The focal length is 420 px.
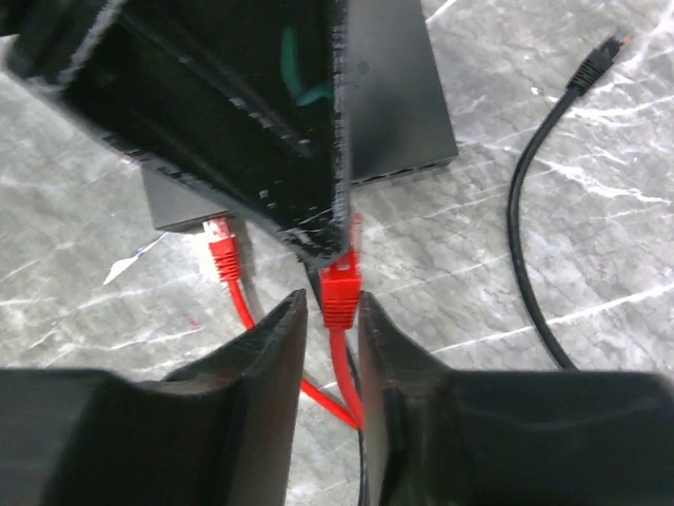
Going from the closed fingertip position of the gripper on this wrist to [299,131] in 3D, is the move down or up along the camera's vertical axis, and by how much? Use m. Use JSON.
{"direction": "up", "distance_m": 0.047}

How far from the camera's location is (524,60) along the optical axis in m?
0.23

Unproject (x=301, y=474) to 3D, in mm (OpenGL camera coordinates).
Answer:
(-24, -125, -230)

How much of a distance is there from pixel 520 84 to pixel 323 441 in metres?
0.23

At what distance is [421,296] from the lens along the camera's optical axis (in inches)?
8.99

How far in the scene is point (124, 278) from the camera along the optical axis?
0.24 metres

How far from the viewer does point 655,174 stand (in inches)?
8.83

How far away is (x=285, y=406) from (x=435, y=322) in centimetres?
13.7

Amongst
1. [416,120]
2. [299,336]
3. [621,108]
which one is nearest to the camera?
[299,336]

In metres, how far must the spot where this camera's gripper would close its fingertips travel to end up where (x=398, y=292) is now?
0.09

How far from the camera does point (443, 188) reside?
229mm

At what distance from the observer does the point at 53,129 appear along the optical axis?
239mm

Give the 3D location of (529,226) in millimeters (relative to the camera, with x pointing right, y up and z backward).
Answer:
(101, 14, -227)

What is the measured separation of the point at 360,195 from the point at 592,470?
8.13 inches

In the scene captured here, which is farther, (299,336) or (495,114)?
(495,114)

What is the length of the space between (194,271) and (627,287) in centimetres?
23.9

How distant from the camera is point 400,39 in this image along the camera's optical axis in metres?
0.21

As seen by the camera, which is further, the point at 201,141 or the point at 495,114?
the point at 495,114

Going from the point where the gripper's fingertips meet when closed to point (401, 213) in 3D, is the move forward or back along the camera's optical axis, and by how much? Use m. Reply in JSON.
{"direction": "forward", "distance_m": 0.080}

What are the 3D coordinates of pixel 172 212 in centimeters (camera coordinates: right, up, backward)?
(-8.8, 1.9, -20.9)

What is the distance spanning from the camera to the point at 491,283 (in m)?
0.23

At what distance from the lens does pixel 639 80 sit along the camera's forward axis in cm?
22.5

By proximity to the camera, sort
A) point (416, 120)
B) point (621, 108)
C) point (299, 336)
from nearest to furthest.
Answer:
point (299, 336), point (416, 120), point (621, 108)

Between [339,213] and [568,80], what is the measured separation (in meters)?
0.19

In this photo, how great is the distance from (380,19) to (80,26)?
168mm

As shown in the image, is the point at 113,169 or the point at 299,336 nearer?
the point at 299,336

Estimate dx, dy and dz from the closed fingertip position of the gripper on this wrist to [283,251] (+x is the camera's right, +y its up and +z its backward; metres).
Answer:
(-0.029, 0.018, -0.083)
